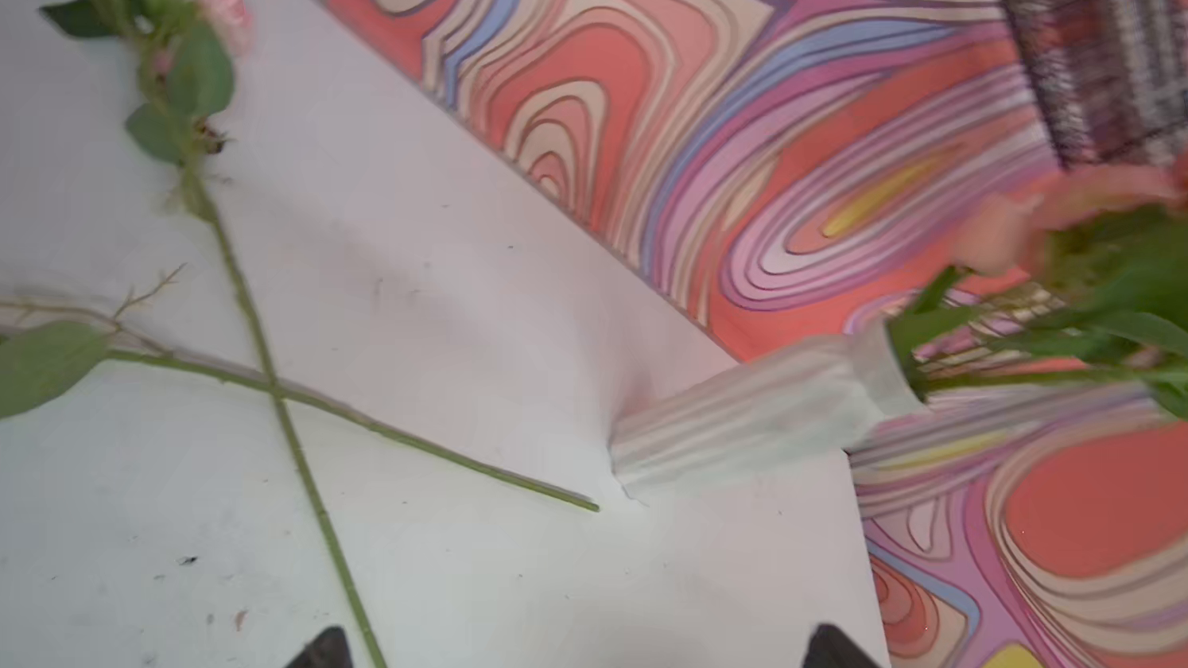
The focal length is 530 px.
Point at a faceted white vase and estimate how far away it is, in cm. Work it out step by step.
Location: (793, 405)
Edge pixels: (617, 476), (898, 364)
Apparent size = sqrt((898 - 617)^2 + (476 - 364)^2) = 302 px
Real size: about 23.2 cm
Distance from the camera = focal length * real size / apparent size = 530 * 23.2 / 302 = 40.7 cm
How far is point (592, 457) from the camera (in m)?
0.464
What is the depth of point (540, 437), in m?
0.430
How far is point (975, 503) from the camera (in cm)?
79.0
